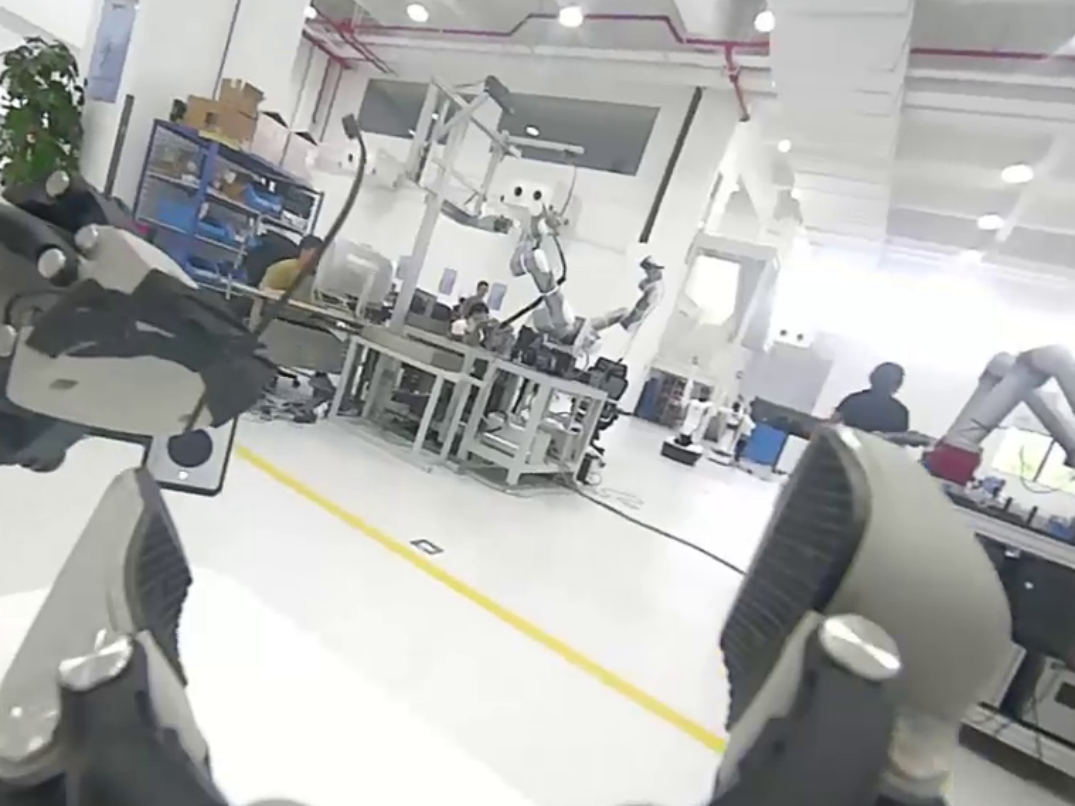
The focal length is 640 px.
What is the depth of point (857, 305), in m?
6.50
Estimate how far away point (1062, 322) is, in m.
5.62
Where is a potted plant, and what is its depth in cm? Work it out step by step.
Pixel: (41, 133)
Endpoints: (6, 112), (81, 113)
Size in pixels = √((81 - 6)² + (113 - 112)²) = 75 px
Real size ≈ 50.2 cm
Distance = focal length × real size / size in pixels = 640 × 50.2 / 75 = 428.4 cm
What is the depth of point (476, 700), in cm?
179.1
